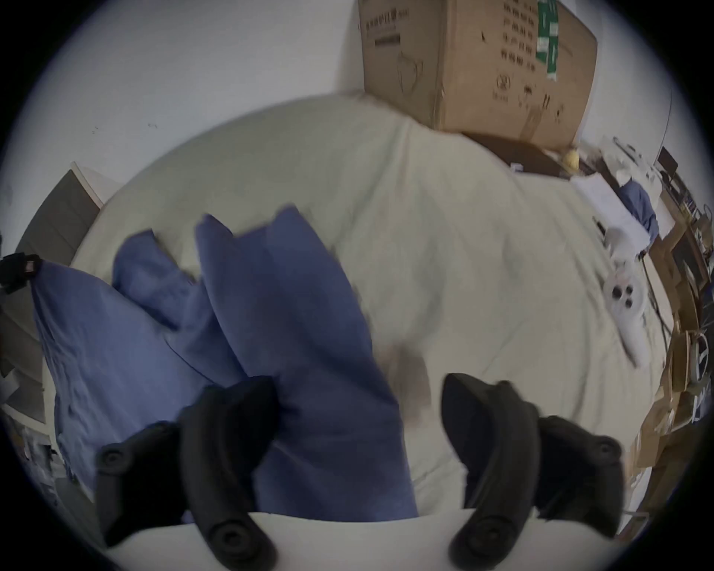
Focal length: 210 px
pixel (415, 415) depth estimate: 10.7 cm
pixel (291, 193) ↔ pixel (415, 415) distance: 23.8 cm
camera-nearest of pixel (364, 135) and pixel (246, 248): pixel (246, 248)
real distance pixel (246, 248) to pixel (228, 145): 40.2 cm
